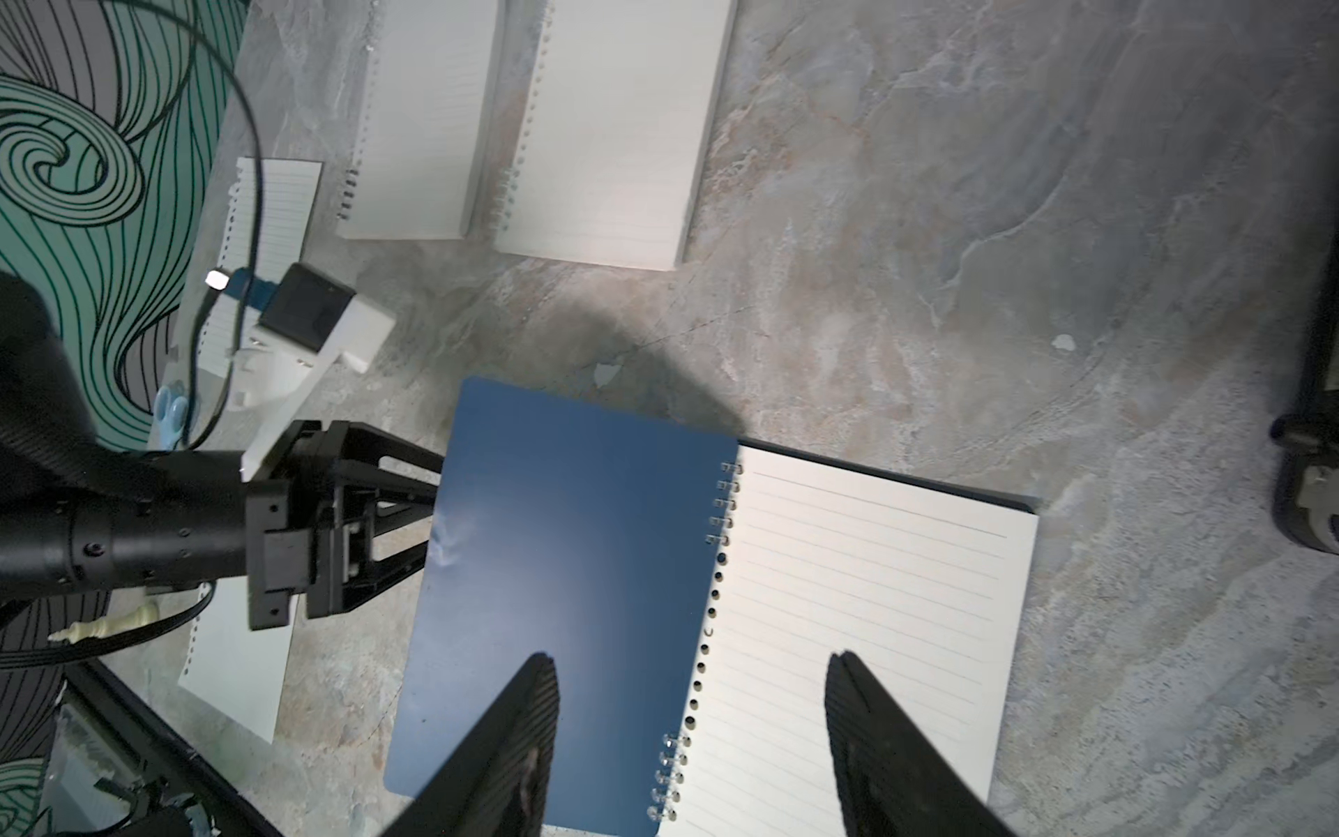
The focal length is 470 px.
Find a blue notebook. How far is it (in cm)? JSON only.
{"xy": [653, 550], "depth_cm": 25.5}
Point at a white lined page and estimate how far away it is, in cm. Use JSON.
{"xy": [876, 568], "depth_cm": 24.2}
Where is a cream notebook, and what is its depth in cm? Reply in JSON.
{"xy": [597, 196], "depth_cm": 31.6}
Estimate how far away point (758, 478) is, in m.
0.266
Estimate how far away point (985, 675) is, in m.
0.221
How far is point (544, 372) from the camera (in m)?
0.325
